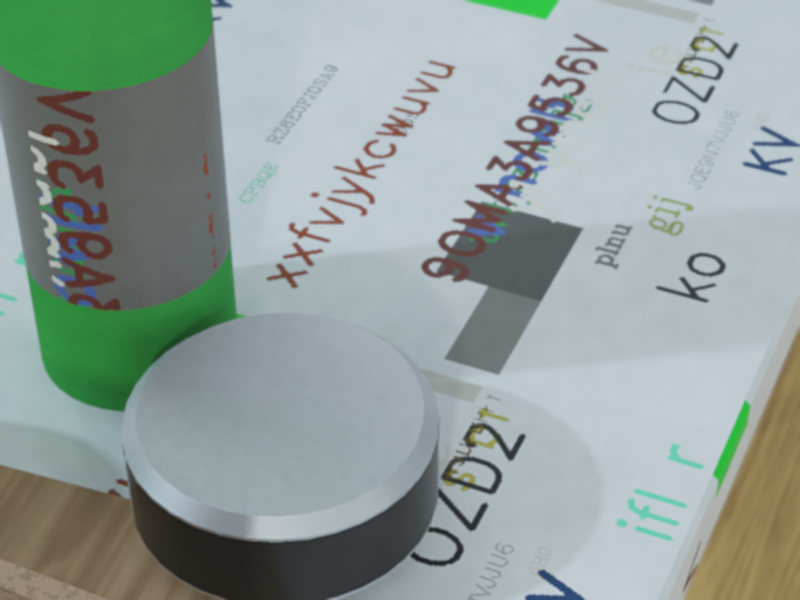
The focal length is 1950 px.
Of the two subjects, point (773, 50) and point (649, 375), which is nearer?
point (649, 375)

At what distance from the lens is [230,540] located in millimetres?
494

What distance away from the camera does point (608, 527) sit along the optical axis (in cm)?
53.8

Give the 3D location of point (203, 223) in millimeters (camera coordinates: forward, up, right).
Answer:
(542, 21, -55)

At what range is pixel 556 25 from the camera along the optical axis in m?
0.723

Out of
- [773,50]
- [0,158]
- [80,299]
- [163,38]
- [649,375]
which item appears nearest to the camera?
[163,38]

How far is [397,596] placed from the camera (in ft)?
1.707

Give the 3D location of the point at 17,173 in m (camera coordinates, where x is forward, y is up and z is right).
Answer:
(0.529, 0.034, -0.104)

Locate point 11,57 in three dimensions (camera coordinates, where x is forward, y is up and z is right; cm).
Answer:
(49.8, 6.2, -9.9)

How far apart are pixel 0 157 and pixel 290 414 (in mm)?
197

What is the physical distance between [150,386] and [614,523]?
0.436ft

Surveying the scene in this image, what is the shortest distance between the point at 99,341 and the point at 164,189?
5.7 centimetres

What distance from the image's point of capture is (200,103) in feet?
1.701

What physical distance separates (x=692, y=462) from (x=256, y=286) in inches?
5.90

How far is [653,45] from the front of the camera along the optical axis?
713mm

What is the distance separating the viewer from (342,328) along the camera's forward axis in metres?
0.544

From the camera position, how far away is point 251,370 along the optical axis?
53.2cm

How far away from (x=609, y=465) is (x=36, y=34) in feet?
0.658

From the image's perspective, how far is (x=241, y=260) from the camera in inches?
24.56

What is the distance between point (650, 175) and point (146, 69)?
0.716 feet

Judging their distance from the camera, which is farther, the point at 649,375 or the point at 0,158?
the point at 0,158

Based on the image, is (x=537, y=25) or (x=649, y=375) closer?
(x=649, y=375)

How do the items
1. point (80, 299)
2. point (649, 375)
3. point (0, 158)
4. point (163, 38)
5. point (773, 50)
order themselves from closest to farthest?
point (163, 38), point (80, 299), point (649, 375), point (0, 158), point (773, 50)
